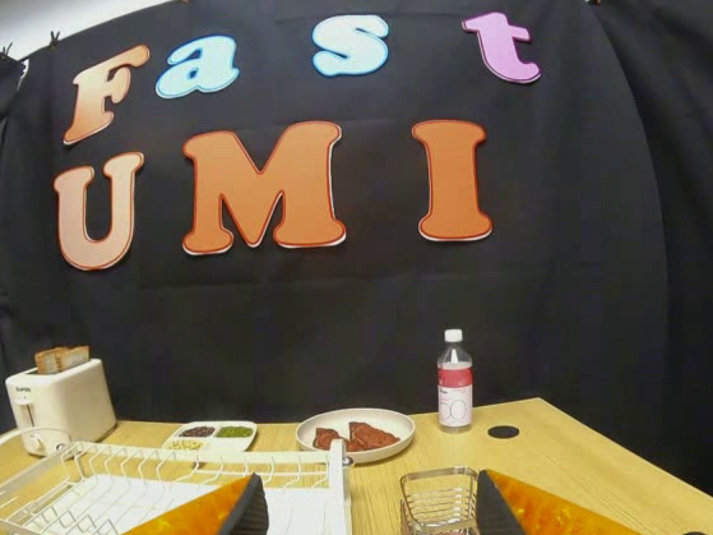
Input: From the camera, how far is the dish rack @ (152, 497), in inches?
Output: 15.6
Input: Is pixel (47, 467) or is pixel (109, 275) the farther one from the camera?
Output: pixel (109, 275)
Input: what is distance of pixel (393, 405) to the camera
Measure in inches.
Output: 31.1
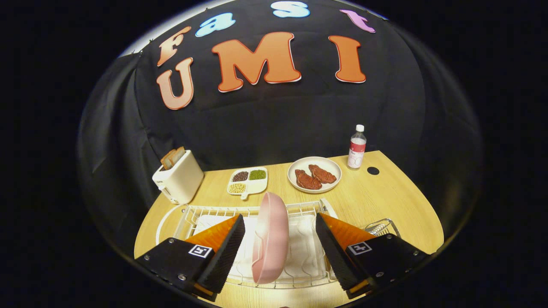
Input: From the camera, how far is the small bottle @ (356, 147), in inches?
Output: 17.1
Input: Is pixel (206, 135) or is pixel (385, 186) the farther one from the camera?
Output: pixel (206, 135)
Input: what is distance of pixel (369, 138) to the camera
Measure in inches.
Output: 22.8
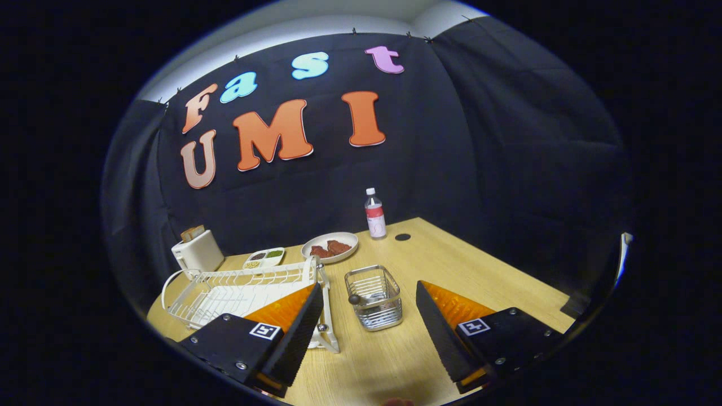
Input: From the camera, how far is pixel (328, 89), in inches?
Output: 23.9
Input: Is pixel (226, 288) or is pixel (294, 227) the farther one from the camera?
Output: pixel (294, 227)
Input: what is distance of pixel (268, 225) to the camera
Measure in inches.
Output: 27.8
